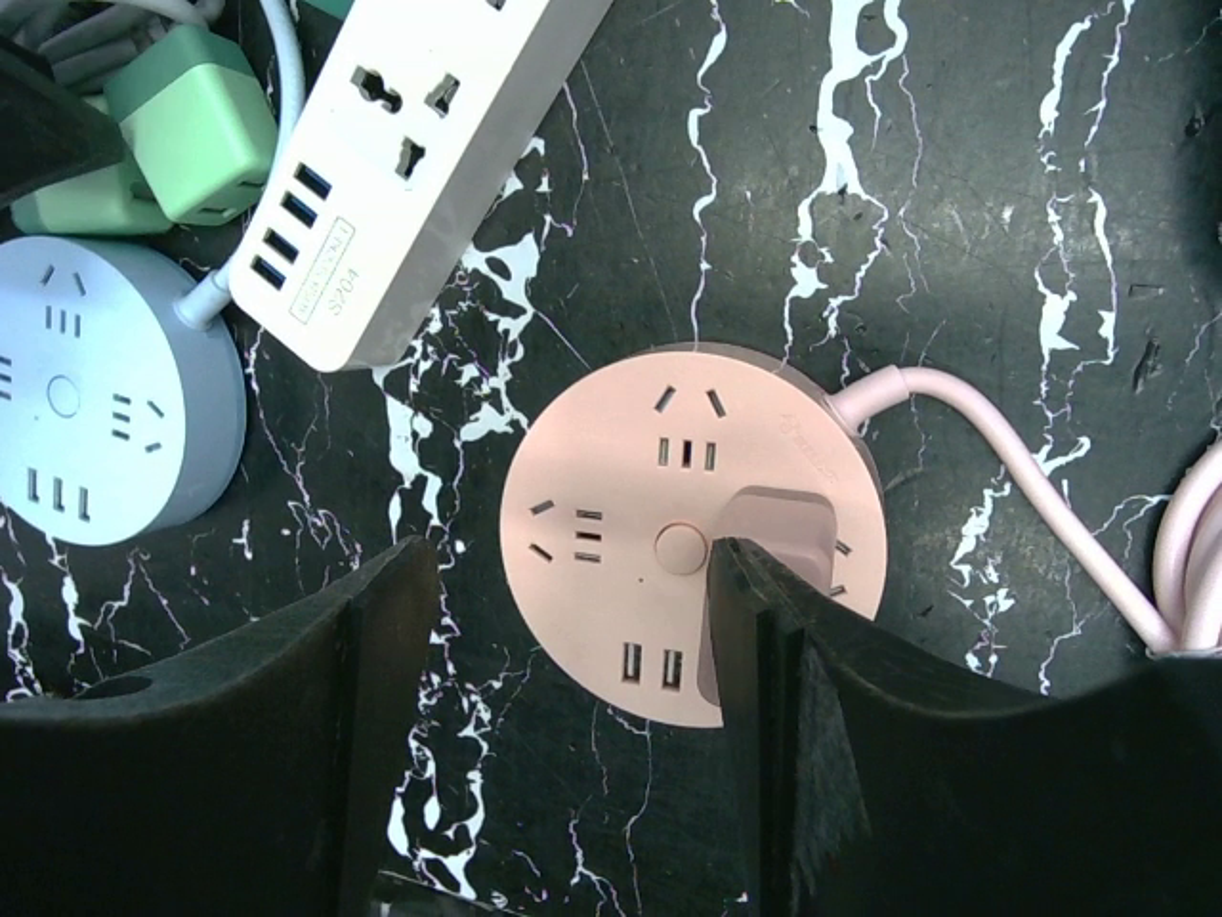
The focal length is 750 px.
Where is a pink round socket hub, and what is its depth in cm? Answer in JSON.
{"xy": [621, 507], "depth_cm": 20.8}
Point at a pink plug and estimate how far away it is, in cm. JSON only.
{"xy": [787, 520], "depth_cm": 17.4}
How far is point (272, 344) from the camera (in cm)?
26.4
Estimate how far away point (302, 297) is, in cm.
22.1
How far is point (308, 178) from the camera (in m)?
0.22
